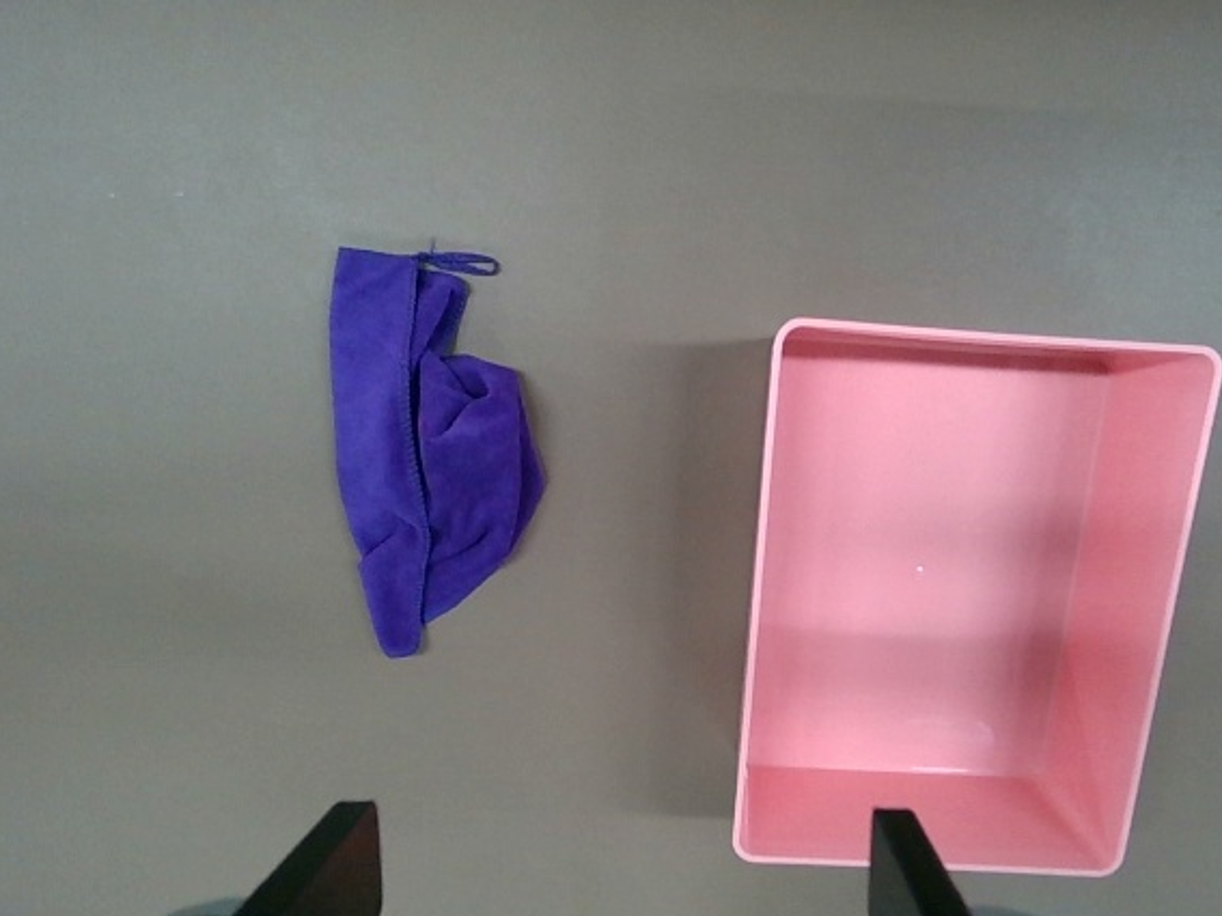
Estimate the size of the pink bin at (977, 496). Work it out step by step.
Real size: about 33.0 cm
Opposite edges: (955, 866), (999, 336)
Size in pixels = sqrt((999 - 955)^2 + (866 - 336)^2) = 532 px
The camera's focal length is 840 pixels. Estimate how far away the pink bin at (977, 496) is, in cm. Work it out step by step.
Distance = focal length * real size / size in pixels = 840 * 33.0 / 532 = 52.1 cm
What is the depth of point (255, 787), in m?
0.598
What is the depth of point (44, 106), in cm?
49.4
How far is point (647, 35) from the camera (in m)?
0.489
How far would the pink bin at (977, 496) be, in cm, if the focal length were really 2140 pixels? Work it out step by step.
Distance = focal length * real size / size in pixels = 2140 * 33.0 / 532 = 132.7 cm
